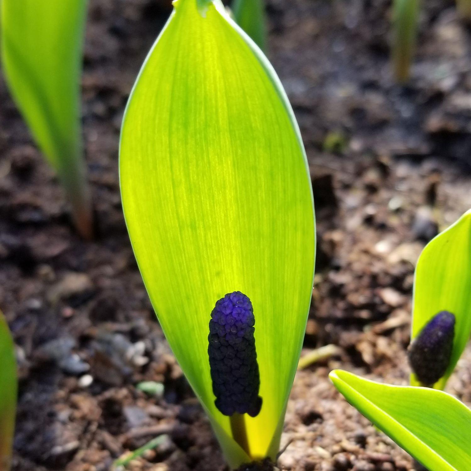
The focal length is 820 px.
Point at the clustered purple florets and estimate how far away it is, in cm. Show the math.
Pixel: (234, 356)
Endpoints: (229, 293), (238, 412)
Span in the image = sqrt((238 - 229)^2 + (412 - 293)^2) = 119 px
True span ≈ 2.4 cm
Distance = focal length * true span / span in the image = 820 * 2.4 / 119 = 16.5 cm
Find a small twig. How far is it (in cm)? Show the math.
Pixel: (318, 355)
Endpoints: (298, 364), (337, 347)
Span in the image = sqrt((337 - 298)^2 + (364 - 347)^2) = 43 px
True span ≈ 1.3 cm
Distance = focal length * true span / span in the image = 820 * 1.3 / 43 = 24.8 cm
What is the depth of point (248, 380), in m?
0.167
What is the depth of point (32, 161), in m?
0.308
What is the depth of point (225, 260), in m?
0.167
